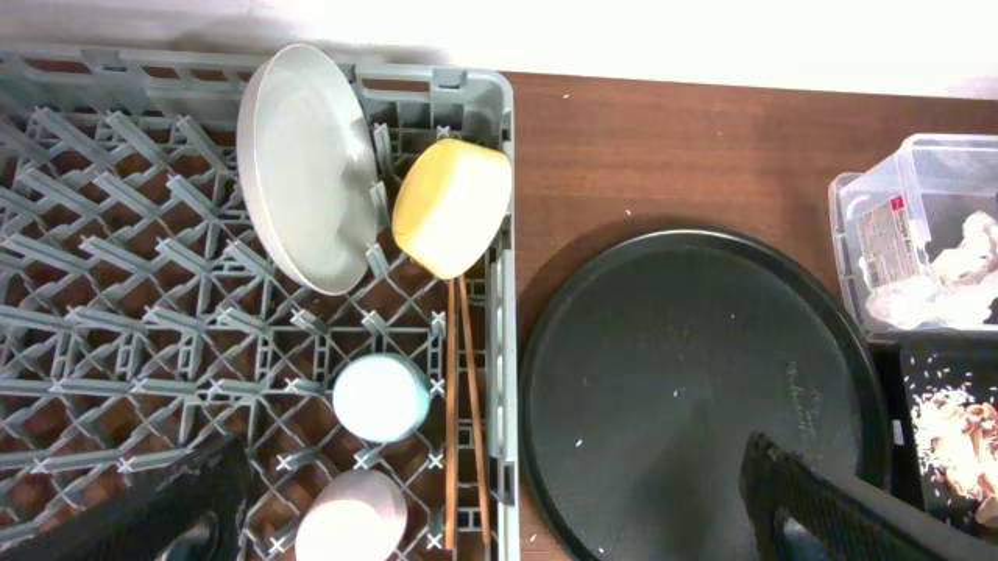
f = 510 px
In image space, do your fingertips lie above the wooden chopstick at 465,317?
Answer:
No.
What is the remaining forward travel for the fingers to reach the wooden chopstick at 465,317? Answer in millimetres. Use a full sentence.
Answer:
The remaining forward travel before the fingers are even with the wooden chopstick at 465,317 is 339 millimetres.
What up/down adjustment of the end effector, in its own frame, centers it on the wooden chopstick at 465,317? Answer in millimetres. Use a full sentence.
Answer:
The gripper's vertical error to the wooden chopstick at 465,317, expressed in its own frame, is 165 millimetres down.
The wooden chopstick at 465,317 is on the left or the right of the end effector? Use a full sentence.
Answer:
The wooden chopstick at 465,317 is positioned to the gripper's left.
